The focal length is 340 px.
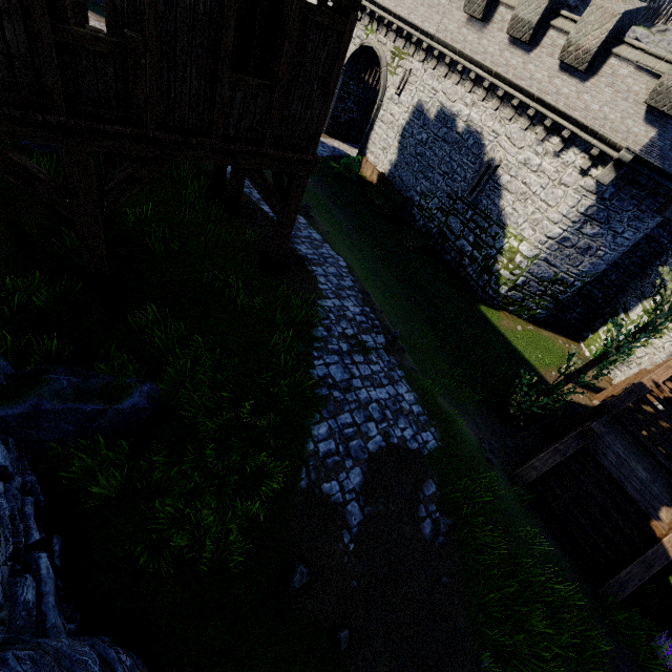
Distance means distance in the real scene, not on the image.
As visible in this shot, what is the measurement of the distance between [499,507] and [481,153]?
17.3 meters

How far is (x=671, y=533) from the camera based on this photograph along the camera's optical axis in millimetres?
8641

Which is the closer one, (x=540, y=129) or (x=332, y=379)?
(x=332, y=379)

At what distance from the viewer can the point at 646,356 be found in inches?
667

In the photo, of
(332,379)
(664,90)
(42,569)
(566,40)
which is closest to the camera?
(42,569)

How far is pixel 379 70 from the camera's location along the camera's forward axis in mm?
22672

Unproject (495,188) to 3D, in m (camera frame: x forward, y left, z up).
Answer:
(17.45, -8.26, 7.66)

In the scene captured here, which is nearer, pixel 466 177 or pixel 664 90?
pixel 664 90

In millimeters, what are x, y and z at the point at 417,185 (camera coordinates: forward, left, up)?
(21203, -5135, 9508)

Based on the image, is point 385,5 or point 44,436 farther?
point 385,5

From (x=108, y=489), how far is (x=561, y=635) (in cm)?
866

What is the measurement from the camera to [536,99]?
49.0 feet

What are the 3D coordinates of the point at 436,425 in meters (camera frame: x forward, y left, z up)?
(8.09, -2.42, -2.16)

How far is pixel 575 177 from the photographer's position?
14648 mm

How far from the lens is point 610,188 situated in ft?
46.0

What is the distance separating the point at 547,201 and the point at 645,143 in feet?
12.1

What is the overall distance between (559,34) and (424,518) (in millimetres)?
19094

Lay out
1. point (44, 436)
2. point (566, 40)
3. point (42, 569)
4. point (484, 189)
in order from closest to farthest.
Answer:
1. point (42, 569)
2. point (44, 436)
3. point (566, 40)
4. point (484, 189)

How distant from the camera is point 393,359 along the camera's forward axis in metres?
8.91

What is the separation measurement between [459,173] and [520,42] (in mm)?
5705

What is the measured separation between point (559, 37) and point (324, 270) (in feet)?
47.7

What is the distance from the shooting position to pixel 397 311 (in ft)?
44.8

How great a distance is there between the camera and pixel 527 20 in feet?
46.6
